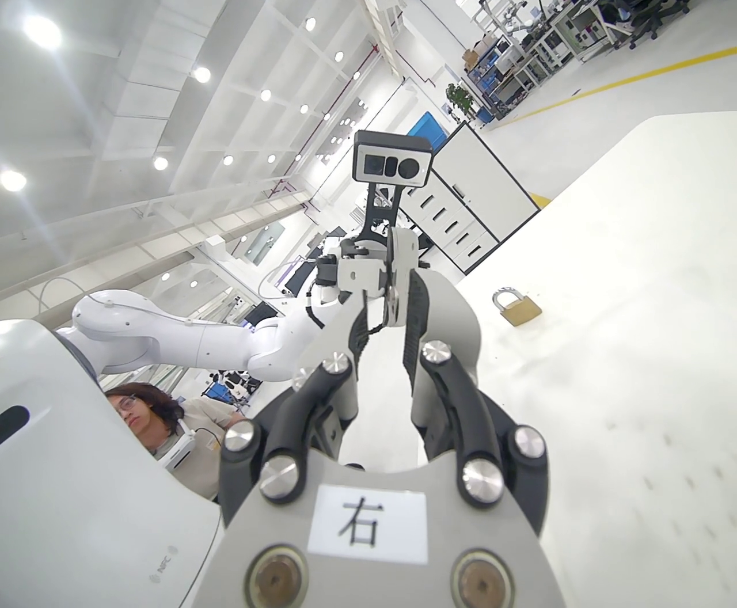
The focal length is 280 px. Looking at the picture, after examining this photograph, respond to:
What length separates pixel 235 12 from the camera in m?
2.711

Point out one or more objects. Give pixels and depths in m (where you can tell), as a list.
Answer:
- silver shackle [496, 302]: 0.385 m
- small silver metal key [392, 297]

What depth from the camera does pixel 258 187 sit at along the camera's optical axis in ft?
18.414

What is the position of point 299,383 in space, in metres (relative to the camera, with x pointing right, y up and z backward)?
(-0.022, -0.030, -0.085)

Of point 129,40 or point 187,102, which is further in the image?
point 187,102

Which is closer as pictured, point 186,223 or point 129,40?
point 129,40

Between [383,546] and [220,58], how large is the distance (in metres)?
4.326

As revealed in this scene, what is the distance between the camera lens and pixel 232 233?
4966 mm

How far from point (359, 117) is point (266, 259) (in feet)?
11.598

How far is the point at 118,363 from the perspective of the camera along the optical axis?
1.477 ft

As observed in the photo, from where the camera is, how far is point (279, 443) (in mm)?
64

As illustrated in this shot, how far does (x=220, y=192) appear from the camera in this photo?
4769 millimetres

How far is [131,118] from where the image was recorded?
2651 millimetres

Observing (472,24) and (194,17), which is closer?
(194,17)

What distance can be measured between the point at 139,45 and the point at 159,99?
0.590 m

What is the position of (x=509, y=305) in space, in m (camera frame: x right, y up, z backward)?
(0.189, -0.023, -0.371)

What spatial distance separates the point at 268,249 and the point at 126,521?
18.886ft

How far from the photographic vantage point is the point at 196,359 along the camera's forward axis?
0.479m
